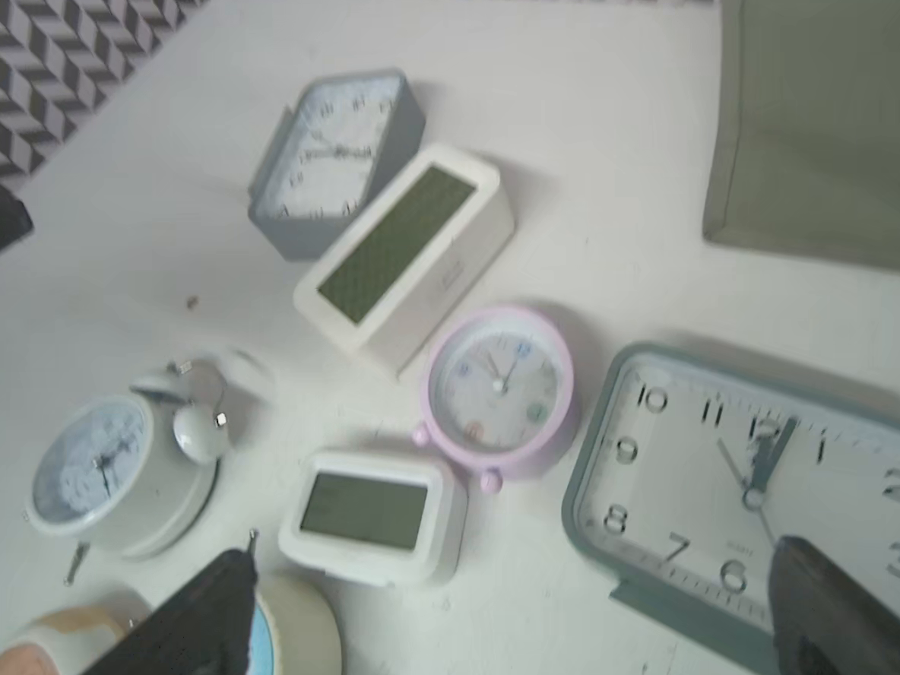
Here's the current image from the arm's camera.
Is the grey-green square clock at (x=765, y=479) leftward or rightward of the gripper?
Right.
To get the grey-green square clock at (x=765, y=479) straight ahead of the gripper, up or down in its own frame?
Down.
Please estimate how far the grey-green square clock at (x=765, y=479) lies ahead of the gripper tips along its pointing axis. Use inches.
4.1in.
